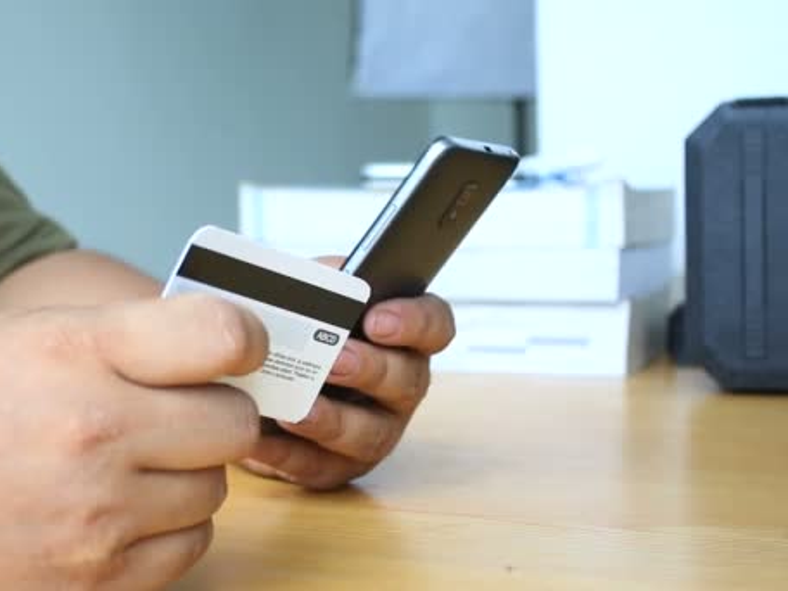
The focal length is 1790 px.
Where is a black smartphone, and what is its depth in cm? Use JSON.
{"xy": [427, 220], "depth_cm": 79.0}
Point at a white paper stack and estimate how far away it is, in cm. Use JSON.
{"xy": [519, 270], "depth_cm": 124.4}
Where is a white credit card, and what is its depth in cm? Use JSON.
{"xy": [282, 308], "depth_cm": 69.8}
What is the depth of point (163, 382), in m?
0.660
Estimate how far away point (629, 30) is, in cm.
150.3
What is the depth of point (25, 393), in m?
0.657
